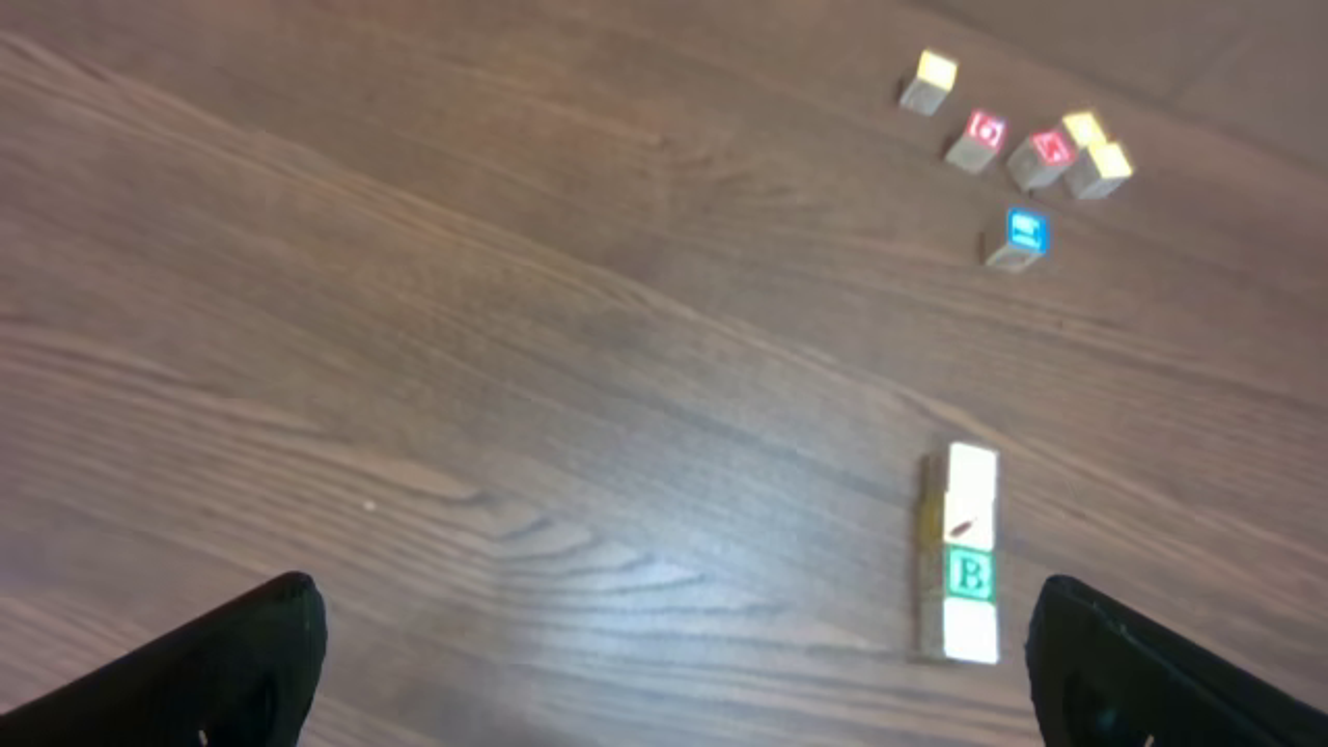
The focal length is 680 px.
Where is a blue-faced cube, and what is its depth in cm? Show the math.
Position in the image: (1017, 241)
Opposite edges: (1016, 208), (1016, 270)
Apparent size = 270 - 208 = 62 px
True size ≈ 4.5 cm
Depth = focal length · true size / apparent size = 680 · 4.5 / 62 = 49.4 cm
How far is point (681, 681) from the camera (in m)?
0.361
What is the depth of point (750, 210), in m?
0.480
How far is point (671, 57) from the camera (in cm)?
52.0
